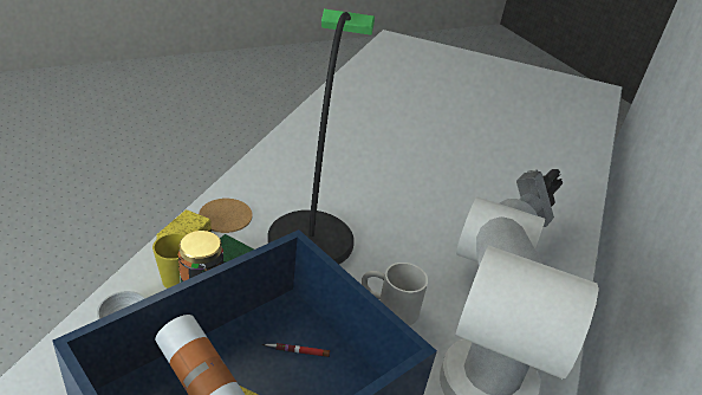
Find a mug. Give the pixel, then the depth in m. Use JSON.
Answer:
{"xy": [397, 297], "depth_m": 0.965}

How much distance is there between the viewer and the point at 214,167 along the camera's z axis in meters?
2.629

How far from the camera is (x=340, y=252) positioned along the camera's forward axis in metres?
1.103

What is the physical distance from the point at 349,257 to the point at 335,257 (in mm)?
40

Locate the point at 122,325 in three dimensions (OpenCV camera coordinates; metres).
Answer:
(-0.310, 0.174, 0.801)

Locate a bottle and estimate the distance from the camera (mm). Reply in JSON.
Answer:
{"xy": [210, 384], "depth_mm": 754}

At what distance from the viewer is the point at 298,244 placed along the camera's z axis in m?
0.971

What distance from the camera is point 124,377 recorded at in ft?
2.793

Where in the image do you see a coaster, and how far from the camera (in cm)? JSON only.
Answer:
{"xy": [227, 214], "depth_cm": 117.4}

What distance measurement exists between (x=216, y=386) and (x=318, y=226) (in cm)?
45.3

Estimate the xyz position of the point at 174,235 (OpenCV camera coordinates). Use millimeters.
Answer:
(-296, 65, 1001)

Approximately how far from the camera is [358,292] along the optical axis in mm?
886

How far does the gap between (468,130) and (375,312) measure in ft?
2.640

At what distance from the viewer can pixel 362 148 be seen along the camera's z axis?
1433 mm

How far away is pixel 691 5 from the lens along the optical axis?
145.2 cm

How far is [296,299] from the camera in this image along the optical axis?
3.334 ft
